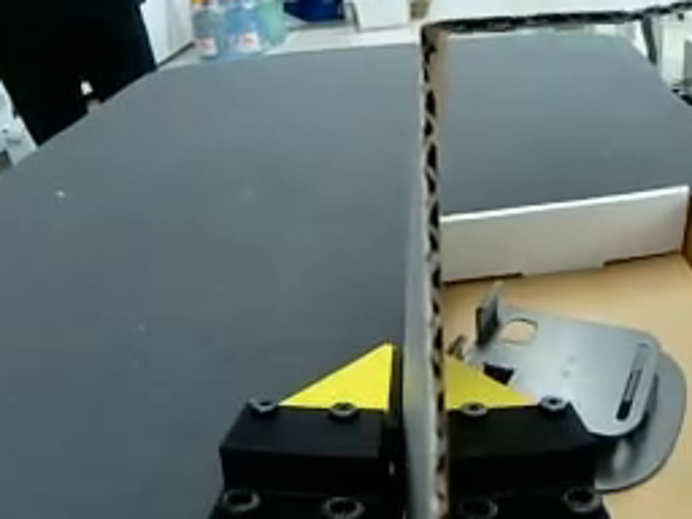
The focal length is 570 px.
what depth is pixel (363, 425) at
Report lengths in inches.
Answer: Close to 3.5 inches.
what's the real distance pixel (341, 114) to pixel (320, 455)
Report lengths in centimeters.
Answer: It's about 46.2 centimeters.
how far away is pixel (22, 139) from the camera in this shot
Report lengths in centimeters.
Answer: Around 261.2 centimeters.
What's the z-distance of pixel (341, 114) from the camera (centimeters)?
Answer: Roughly 51.4 centimeters.
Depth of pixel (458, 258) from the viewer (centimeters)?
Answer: Approximately 28.7 centimeters.
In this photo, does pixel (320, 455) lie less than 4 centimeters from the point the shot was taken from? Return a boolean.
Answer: false
